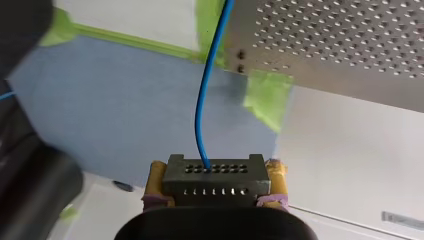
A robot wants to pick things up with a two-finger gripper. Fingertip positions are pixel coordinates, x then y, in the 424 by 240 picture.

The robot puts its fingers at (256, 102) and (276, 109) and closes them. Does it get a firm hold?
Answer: No

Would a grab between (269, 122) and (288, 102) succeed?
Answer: Yes

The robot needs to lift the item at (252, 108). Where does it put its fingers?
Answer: [[242, 95], [290, 115]]

